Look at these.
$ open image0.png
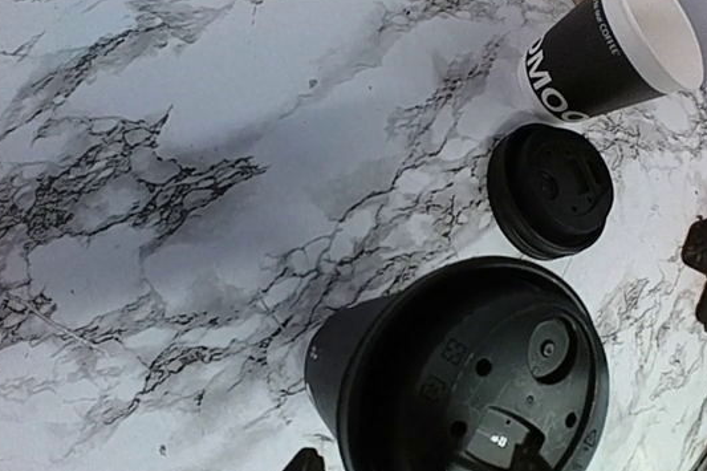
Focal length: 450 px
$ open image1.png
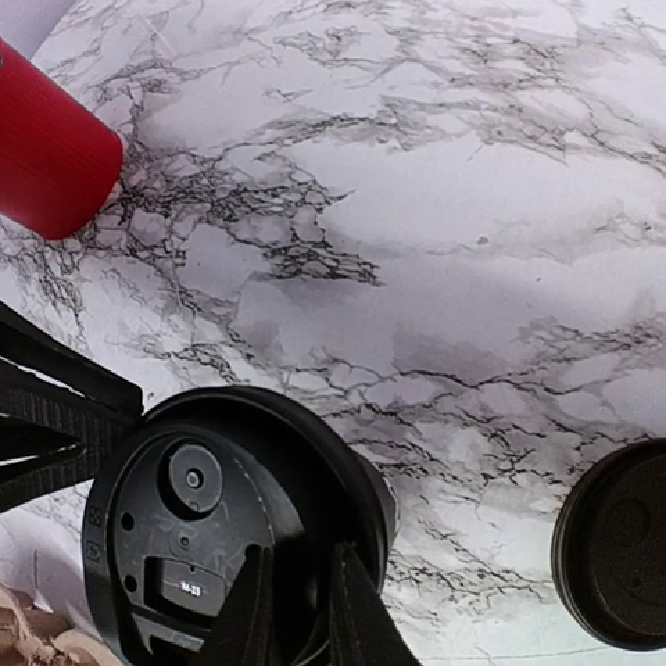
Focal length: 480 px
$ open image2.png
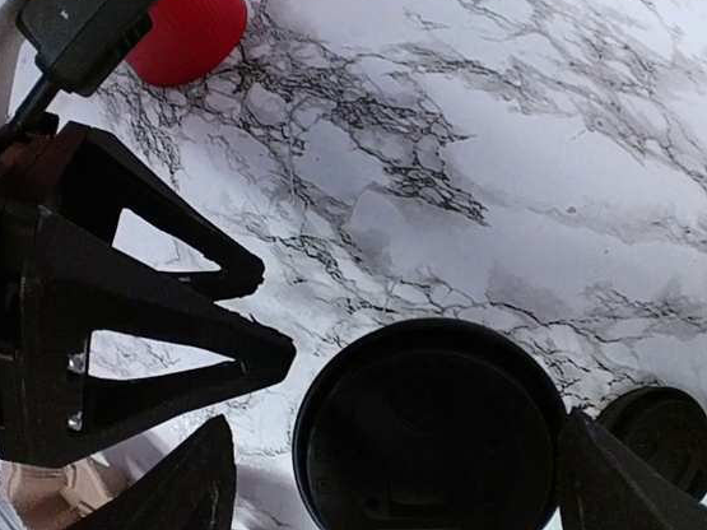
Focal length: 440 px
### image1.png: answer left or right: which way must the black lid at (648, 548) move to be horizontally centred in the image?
left

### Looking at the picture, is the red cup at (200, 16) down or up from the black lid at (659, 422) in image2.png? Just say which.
up

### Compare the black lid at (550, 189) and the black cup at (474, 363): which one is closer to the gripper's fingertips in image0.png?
black cup

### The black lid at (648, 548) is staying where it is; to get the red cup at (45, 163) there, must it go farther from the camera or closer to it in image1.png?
closer

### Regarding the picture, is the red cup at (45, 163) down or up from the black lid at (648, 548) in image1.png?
up

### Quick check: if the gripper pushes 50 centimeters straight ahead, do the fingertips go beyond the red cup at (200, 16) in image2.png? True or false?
true

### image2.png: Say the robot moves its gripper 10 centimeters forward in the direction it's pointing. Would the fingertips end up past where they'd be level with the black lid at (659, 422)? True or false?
true

